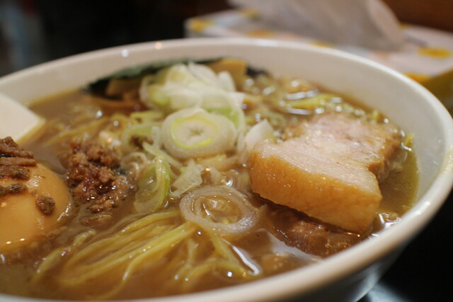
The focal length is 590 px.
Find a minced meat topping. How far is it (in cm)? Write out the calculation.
Pixel: (96, 177)
Opposite edges: (73, 142), (116, 206)
Size in the image = sqrt((116 - 73)^2 + (206 - 142)^2) = 77 px
Actual size ≈ 2.9 cm
Depth = focal length * actual size / size in the image = 590 * 2.9 / 77 = 22.2 cm
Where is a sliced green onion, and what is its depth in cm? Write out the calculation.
Pixel: (197, 134)
Opposite edges: (162, 133), (236, 134)
Size in the image = sqrt((236 - 162)^2 + (134 - 133)^2) = 74 px
Actual size ≈ 3.0 cm
Depth = focal length * actual size / size in the image = 590 * 3.0 / 74 = 23.9 cm
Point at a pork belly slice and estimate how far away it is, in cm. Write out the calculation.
Pixel: (327, 170)
Opposite edges: (250, 178), (388, 161)
Size in the image = sqrt((388 - 250)^2 + (178 - 161)^2) = 139 px
Actual size ≈ 4.8 cm
Depth = focal length * actual size / size in the image = 590 * 4.8 / 139 = 20.4 cm
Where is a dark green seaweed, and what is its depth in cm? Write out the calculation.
Pixel: (151, 70)
Opposite edges: (86, 87), (266, 71)
Size in the image = sqrt((266 - 86)^2 + (87 - 71)^2) = 181 px
Actual size ≈ 9.0 cm
Depth = focal length * actual size / size in the image = 590 * 9.0 / 181 = 29.3 cm
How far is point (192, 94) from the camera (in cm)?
27.1
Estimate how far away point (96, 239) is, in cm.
19.9
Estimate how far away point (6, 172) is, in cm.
20.2
